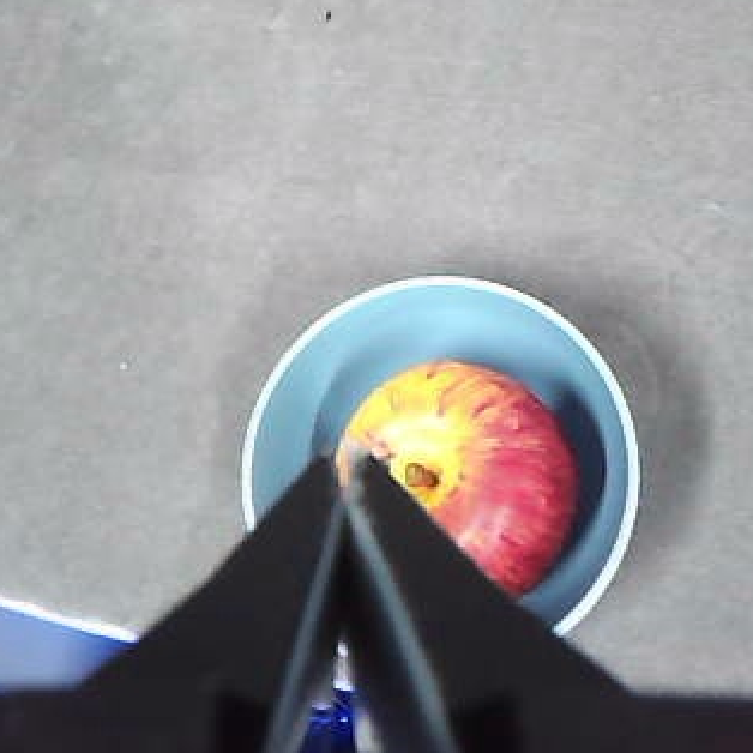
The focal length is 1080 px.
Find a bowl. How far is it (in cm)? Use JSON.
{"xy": [286, 420], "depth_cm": 35.6}
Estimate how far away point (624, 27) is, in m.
0.418
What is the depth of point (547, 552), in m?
0.313
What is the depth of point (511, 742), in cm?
5.9
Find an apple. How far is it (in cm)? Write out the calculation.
Location: (468, 471)
Endpoints: (391, 376), (569, 537)
Size in the image = sqrt((569 - 391)^2 + (537 - 376)^2) = 240 px
Physical size: about 7.0 cm
Distance = focal length * physical size / size in the image = 1080 * 7.0 / 240 = 31.5 cm
